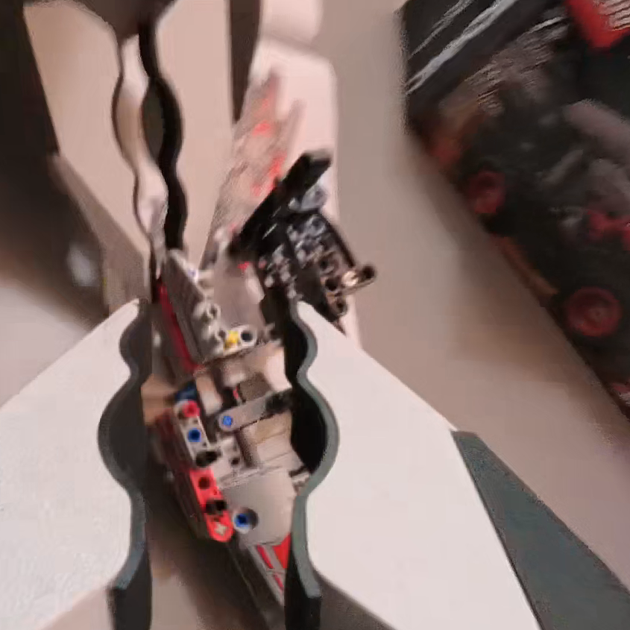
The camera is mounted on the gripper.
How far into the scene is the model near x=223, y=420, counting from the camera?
203 millimetres
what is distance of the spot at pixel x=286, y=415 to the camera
219 millimetres
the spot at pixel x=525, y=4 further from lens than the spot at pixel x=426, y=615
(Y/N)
Y
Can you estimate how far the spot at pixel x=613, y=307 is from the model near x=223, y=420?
279 millimetres
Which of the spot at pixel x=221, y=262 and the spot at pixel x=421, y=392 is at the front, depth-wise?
the spot at pixel x=221, y=262
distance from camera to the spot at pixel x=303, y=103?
326 millimetres
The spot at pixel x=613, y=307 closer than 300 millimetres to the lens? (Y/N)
N
